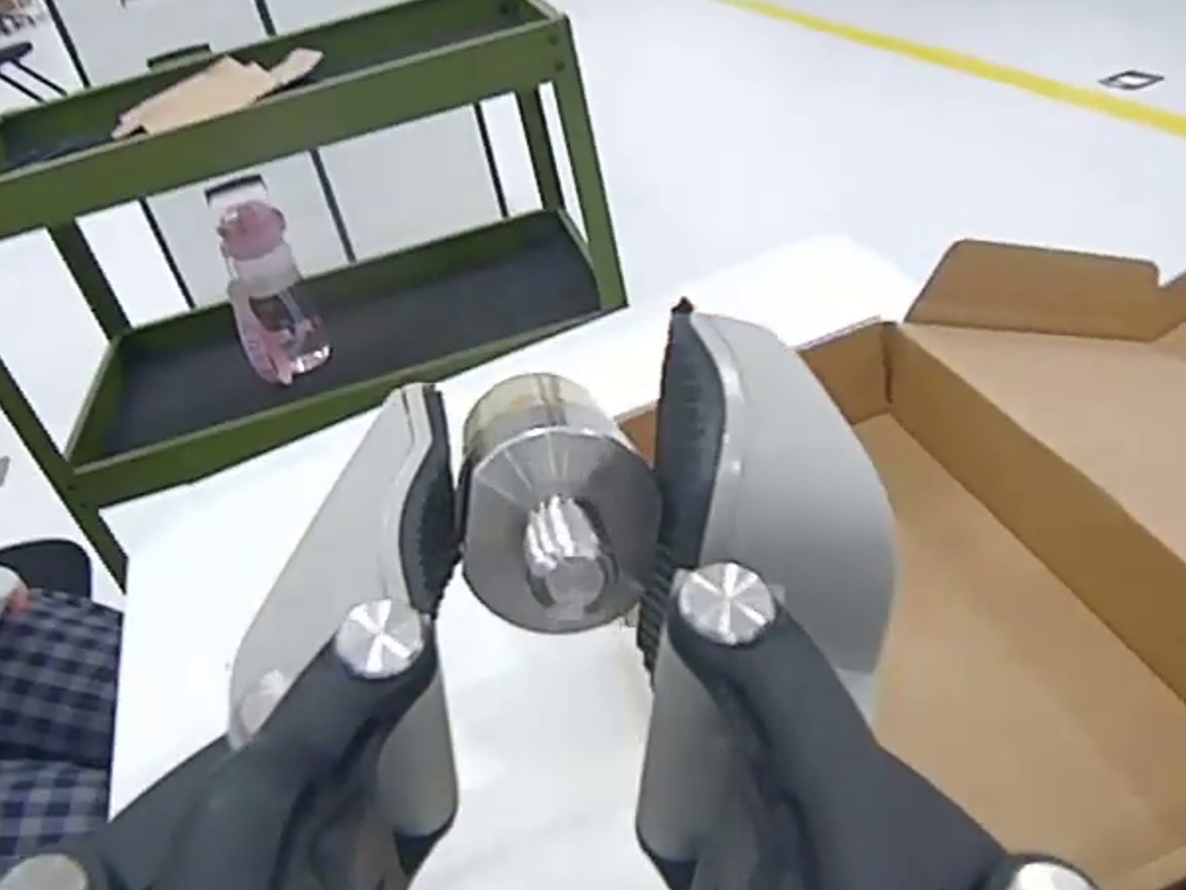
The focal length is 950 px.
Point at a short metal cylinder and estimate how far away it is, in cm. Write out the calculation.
Position in the image: (553, 484)
Edge pixels: (462, 503), (656, 503)
Apparent size = 656 - 462 = 194 px
Real size ≈ 2.4 cm
Depth = focal length × real size / apparent size = 950 × 2.4 / 194 = 11.8 cm
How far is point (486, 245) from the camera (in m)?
1.297
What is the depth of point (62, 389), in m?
2.231
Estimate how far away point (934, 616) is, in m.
0.446
